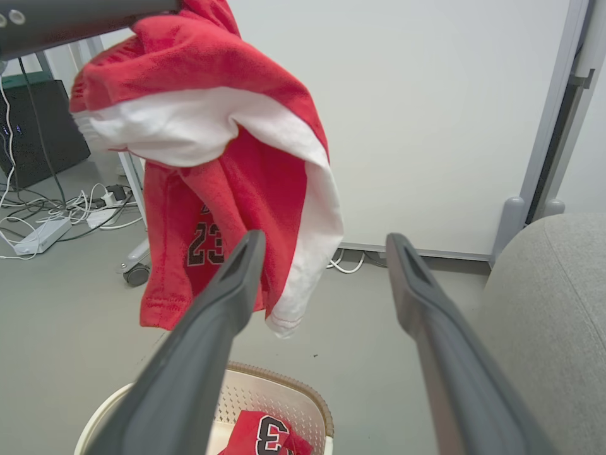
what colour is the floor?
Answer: The floor is grey.
distance camera point (410, 352)
Roughly is fine.
Answer: 0.60 metres.
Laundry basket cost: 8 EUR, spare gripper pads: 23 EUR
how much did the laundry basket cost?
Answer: 8 EUR
Depth-wise, the black box at (33, 120) or the basket at (279, 380): which comes first?
Answer: The basket.
hey which is further back, point (584, 51) or point (192, 93)
Answer: Point (584, 51).
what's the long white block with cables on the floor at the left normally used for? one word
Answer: Power
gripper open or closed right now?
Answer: It's open
